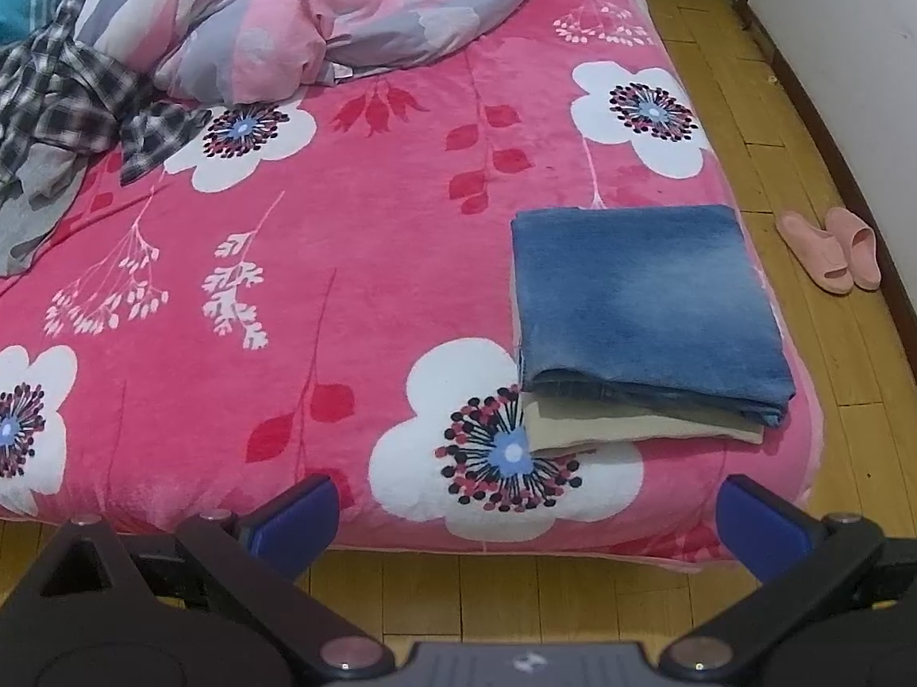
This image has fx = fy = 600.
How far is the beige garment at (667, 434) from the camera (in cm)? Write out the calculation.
Physical size ~ 21.2 cm
Edge pixels: (524, 423), (761, 442)
Size in the image = sqrt((761 - 524)**2 + (442 - 423)**2) = 238 px
Distance from the camera = focal length * physical size / size in the image = 600 * 21.2 / 238 = 53.4 cm
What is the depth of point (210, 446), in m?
0.530
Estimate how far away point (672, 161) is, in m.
0.723
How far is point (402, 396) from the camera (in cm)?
55.3
